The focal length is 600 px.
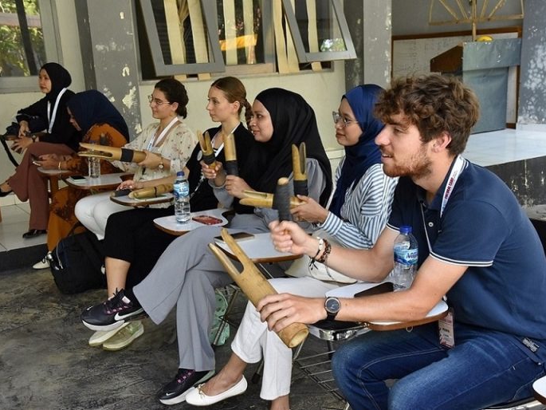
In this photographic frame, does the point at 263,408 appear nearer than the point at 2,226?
Yes

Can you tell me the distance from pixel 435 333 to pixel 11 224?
3.95 m

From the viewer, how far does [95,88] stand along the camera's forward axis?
4.85m

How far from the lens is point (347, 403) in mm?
1887

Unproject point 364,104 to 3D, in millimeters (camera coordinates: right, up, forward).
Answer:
(358, 391, 2346)

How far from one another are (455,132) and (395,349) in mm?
649

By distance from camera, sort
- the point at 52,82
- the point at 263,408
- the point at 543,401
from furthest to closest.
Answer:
the point at 52,82 → the point at 263,408 → the point at 543,401

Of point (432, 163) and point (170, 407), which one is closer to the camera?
point (432, 163)

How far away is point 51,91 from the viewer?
4.40m

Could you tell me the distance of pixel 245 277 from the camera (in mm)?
1642

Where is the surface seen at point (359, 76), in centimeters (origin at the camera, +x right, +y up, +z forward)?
(89, 132, 621)

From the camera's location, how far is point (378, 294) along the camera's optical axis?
1592 mm

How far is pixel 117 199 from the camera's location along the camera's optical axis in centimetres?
298

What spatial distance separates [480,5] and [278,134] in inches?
283

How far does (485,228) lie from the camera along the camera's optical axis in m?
1.49

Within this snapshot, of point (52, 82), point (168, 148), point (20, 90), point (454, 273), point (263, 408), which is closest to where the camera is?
point (454, 273)

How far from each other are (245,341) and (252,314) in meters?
0.12

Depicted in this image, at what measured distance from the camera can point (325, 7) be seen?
6.15 meters

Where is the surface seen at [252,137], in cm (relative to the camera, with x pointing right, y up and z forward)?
(-10, 34, 301)

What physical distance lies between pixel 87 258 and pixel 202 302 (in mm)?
1369

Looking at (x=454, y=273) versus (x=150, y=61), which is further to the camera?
(x=150, y=61)

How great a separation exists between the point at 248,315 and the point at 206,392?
1.25 feet

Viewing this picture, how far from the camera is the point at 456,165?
162cm
